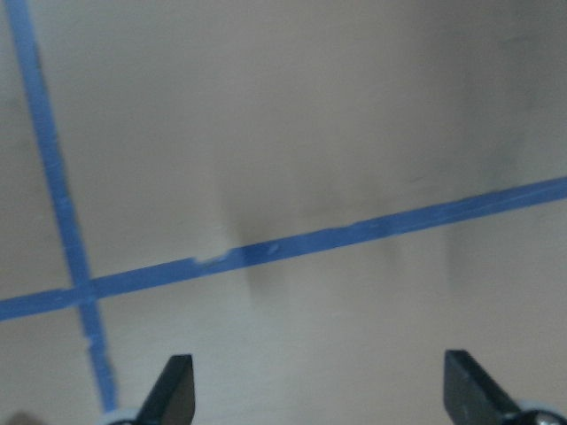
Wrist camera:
The surface at column 381, row 278 appears at a camera distance of 7.5 in.
The camera sees the surface at column 44, row 162 at a depth of 7.3 in.
The scene depth at the surface at column 380, row 204 is 7.4 in.
The distance separating the surface at column 380, row 204 and the surface at column 515, row 286 is roughly 2.9 in.
The distance from the camera to the surface at column 67, row 33 comes out to 7.1 in.
The scene depth at the surface at column 540, row 351 is 7.7 in.
Seen from the camera, the surface at column 515, row 286 lies at a depth of 7.5 in.
